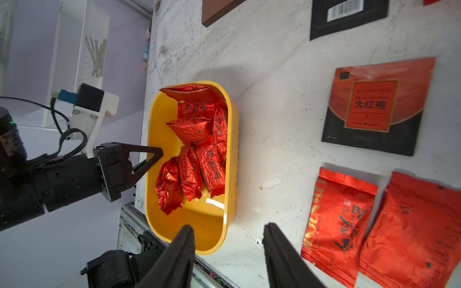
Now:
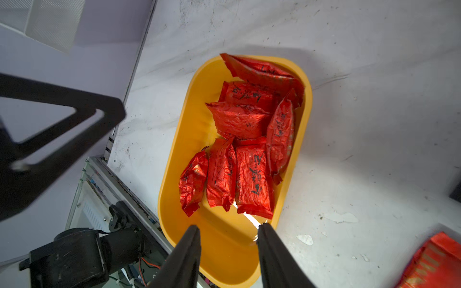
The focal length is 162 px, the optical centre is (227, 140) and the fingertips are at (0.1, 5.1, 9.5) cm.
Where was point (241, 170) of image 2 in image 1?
[203, 165]
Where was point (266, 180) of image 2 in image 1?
[220, 166]
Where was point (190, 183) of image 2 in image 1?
[164, 188]
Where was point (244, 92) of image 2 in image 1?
[194, 107]
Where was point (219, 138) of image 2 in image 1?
[183, 146]
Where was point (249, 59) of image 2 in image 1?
[179, 86]
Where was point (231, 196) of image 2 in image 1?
[199, 186]
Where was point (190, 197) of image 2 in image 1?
[165, 199]
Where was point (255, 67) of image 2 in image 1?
[184, 89]
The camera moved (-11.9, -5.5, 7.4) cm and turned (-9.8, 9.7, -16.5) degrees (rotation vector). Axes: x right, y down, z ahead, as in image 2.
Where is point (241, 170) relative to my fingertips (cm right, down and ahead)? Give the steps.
Same point in image 1: (203, 165)
Lens distortion: small
Corrected for the turn = (203, 165) rotated by (9.8, -9.7, 16.5) degrees = (172, 126)
Parallax in x = 172 − 241 = -69 px
Pixels from centre = 172 − 227 = -55 px
Depth = (focal length × move right − pixels from centre × move ahead) / parallax = (162 × (-11.9) − (-55) × 7.4) / (-69) = (-1927.8 − (-407)) / (-69) = -1520.8 / (-69) = 22.0 cm
Right of the camera ≈ 1.9 cm
Down from the camera ≈ 3.7 cm
From the fingertips = (right, down, depth) − fingertips = (1.9, 3.7, 22.0) − (0.1, 5.1, 9.5) = (1.8, -1.4, 12.5) cm
Between the fingers? no
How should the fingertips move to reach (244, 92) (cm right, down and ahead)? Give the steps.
Same point in image 1: (194, 107)
Lens distortion: small
Corrected for the turn = (194, 107) rotated by (9.8, -9.7, 16.5) degrees = (178, 61)
Parallax in x = 178 − 244 = -66 px
Pixels from centre = 178 − 227 = -49 px
Depth = (focal length × move right − pixels from centre × move ahead) / parallax = (162 × (-11.9) − (-49) × 7.4) / (-66) = (-1927.8 − (-362.6)) / (-66) = -1565.2 / (-66) = 23.7 cm
Right of the camera ≈ 2.5 cm
Down from the camera ≈ -6.6 cm
From the fingertips = (right, down, depth) − fingertips = (2.5, -6.6, 23.7) − (0.1, 5.1, 9.5) = (2.4, -11.7, 14.2) cm
Between the fingers? no
